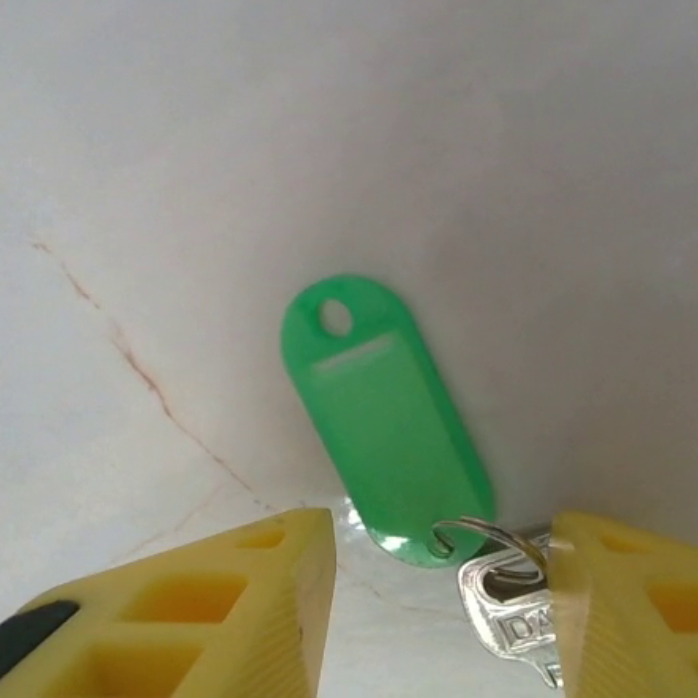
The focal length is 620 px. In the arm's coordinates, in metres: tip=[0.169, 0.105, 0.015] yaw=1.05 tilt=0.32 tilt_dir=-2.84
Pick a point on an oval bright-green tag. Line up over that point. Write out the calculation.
Oval bright-green tag: at (386, 420)
Spot straight below the gripper: (444, 537)
Gap right in the picture ≈ -0.008 m
Gap up in the picture ≈ 0.018 m
Picture right, in the arm's axes = (cos(yaw), sin(yaw)) = (cos(1.05), sin(1.05)) = (0.498, 0.867)
Picture up, in the arm's axes = (-sin(yaw), cos(yaw)) = (-0.867, 0.498)
Move = gap right * picture right + gap up * picture up = -0.008 * (0.498, 0.867) + 0.018 * (-0.867, 0.498) = (-0.020, 0.002) m
Goal = tip + move = (0.169, 0.105) + (-0.020, 0.002) = (0.149, 0.107) m
Length of the move = sqrt((-0.020)^2 + 0.002^2) = 0.02010 m
Lined up before moving (within 0.02 m)? 0.02010 >= 0.02, so no
